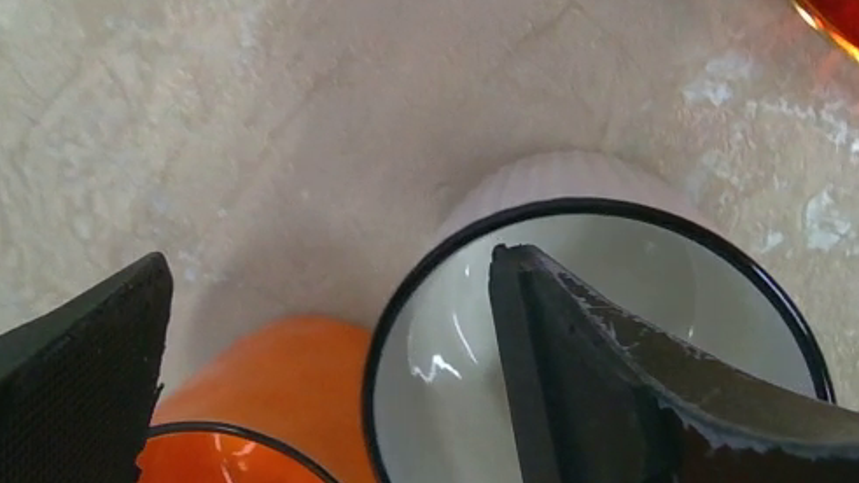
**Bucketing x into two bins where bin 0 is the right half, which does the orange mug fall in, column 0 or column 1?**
column 1

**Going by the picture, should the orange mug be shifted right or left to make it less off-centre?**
right

